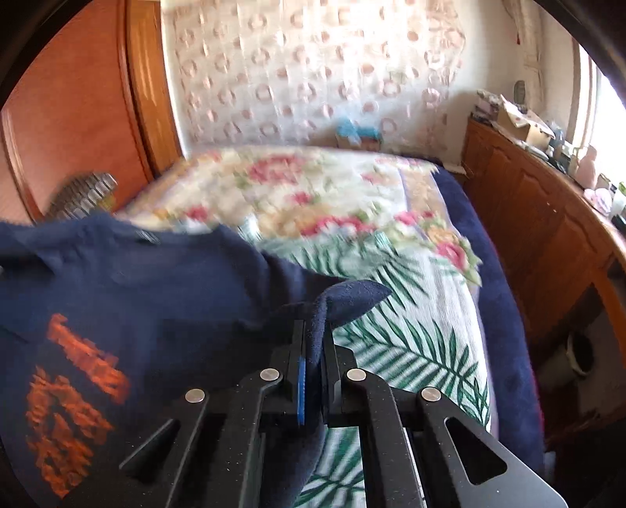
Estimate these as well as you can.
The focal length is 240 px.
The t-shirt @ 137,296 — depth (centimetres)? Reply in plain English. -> The t-shirt @ 137,296 has a depth from the camera of 17.3 centimetres.
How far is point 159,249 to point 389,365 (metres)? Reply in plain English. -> The segment joining point 159,249 and point 389,365 has a length of 0.234 metres.
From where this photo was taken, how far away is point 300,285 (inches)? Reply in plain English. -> Measured from the camera, point 300,285 is 6.6 inches away.
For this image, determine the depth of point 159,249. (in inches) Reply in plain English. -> Measured from the camera, point 159,249 is 8.5 inches away.
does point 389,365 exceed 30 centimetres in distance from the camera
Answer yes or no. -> no
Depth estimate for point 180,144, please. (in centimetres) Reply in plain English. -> Measured from the camera, point 180,144 is 177.4 centimetres away.
